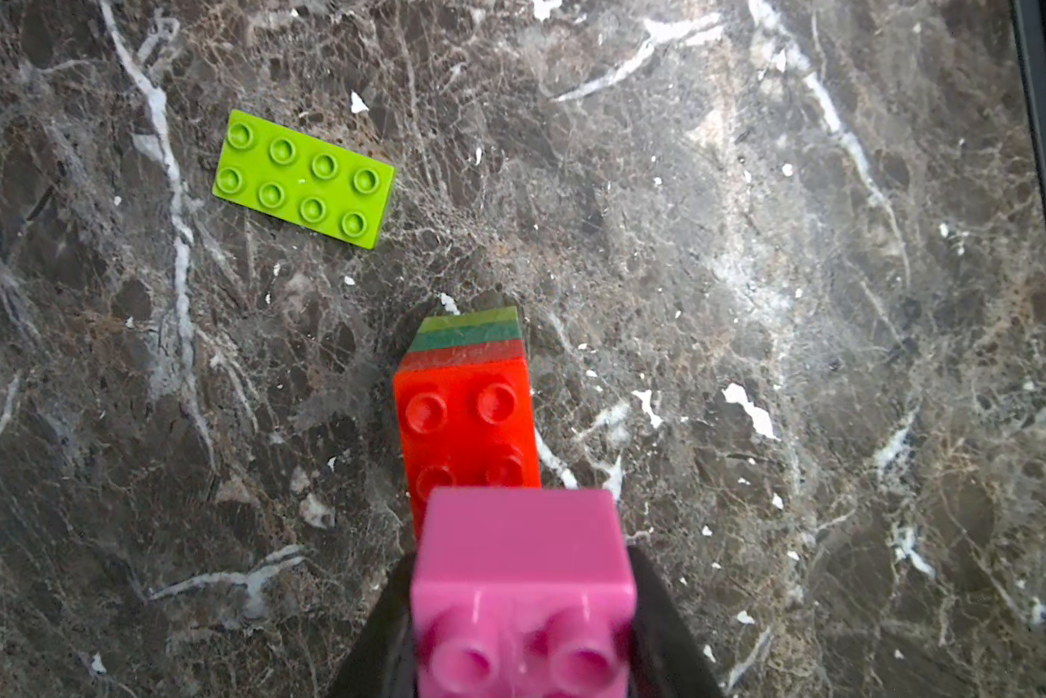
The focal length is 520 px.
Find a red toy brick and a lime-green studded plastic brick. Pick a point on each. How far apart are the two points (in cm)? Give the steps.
Red toy brick: pixel (463, 402), depth ≈ 12.0 cm
Lime-green studded plastic brick: pixel (284, 174), depth ≈ 19.8 cm
Difference across the image ≈ 9.9 cm
Depth difference = 19.8 - 12.0 = 7.8 cm
Distance = √(difference across the image² + depth difference²) = √(9.9² + 7.8²) = 12.6 cm
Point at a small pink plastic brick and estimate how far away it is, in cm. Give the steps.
Location: (525, 586)
Edges: (414, 621), (630, 621)
Apparent size = 630 - 414 = 216 px
True size ≈ 3.1 cm
Depth = focal length × true size / apparent size = 520 × 3.1 / 216 = 7.5 cm
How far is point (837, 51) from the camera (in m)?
0.207
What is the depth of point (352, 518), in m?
0.228
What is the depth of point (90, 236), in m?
0.209
